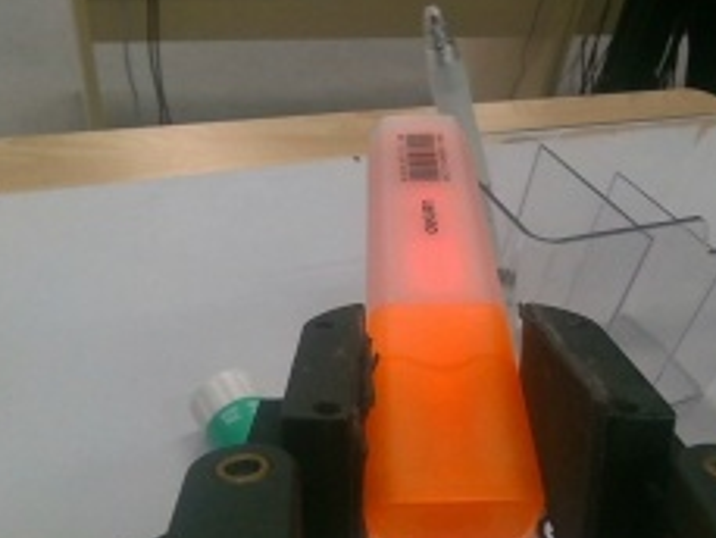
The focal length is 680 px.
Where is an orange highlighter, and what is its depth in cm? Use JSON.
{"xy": [451, 458], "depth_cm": 8.3}
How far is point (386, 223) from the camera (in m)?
0.122
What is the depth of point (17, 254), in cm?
30.8
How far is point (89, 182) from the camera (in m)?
0.395
